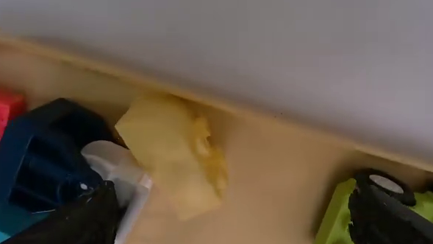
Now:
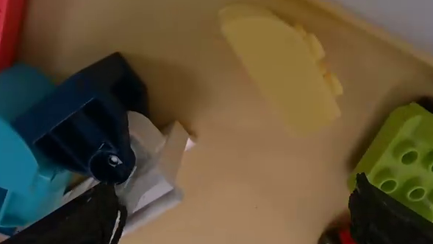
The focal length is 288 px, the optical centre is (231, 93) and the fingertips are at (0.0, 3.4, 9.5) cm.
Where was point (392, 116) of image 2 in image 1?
[336, 190]
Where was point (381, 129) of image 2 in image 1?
[330, 201]
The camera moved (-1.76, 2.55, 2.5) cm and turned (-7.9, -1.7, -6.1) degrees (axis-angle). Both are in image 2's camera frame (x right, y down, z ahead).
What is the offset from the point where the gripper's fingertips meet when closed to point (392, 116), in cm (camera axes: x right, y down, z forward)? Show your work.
Match in image 1: (336, 190)
Lens distortion: small
With the camera's turn undone = (336, 190) rotated by (7.9, 1.7, 6.1) degrees = (333, 159)
Disparity in x = 333 − 392 = -59 px
Pixels from centre = 333 − 231 = 102 px
Depth = (focal length × move right − pixels from centre × move ahead) ÷ disparity = (288 × (-1.76) − 102 × 2.5) ÷ (-59) = (-506.88 − 255) ÷ (-59) = -761.88 ÷ (-59) = 12.9 cm
Right of the camera = (x − centre x) × depth ÷ focal length = (392 − 231) × 12.9 ÷ 288 = 7.2 cm
Down from the camera = (y − centre y) × depth ÷ focal length = (116 − 93) × 12.9 ÷ 288 = 1.0 cm
From the fingertips = (right, down, depth) − fingertips = (7.2, 1.0, 12.9) − (0.0, 3.4, 9.5) = (7.2, -2.4, 3.4) cm
Is that point where the fingertips would close? no
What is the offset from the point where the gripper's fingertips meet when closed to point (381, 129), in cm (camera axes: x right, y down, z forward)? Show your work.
Match in image 1: (330, 201)
Lens distortion: small
With the camera's turn undone = (330, 201) rotated by (7.9, 1.7, 6.1) degrees = (326, 168)
Disparity in x = 326 − 381 = -55 px
Pixels from centre = 326 − 231 = 95 px
Depth = (focal length × move right − pixels from centre × move ahead) ÷ disparity = (288 × (-1.76) − 95 × 2.5) ÷ (-55) = (-506.88 − 237.5) ÷ (-55) = -744.38 ÷ (-55) = 13.5 cm
Right of the camera = (x − centre x) × depth ÷ focal length = (381 − 231) × 13.5 ÷ 288 = 7.0 cm
Down from the camera = (y − centre y) × depth ÷ focal length = (129 − 93) × 13.5 ÷ 288 = 1.7 cm
From the fingertips = (right, down, depth) − fingertips = (7.0, 1.7, 13.5) − (0.0, 3.4, 9.5) = (7.0, -1.7, 4.0) cm
Is that point where the fingertips would close? no
